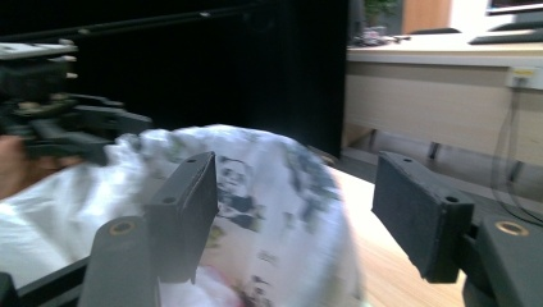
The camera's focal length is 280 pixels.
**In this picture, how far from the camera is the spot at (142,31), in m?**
About 1.243 meters

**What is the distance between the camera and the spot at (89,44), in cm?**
About 111.8 centimeters

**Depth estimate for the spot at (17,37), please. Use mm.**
About 983 millimeters

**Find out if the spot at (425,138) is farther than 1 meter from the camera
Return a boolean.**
True

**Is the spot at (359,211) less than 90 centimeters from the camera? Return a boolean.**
True

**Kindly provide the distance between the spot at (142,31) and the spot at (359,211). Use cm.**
About 122.0 centimeters

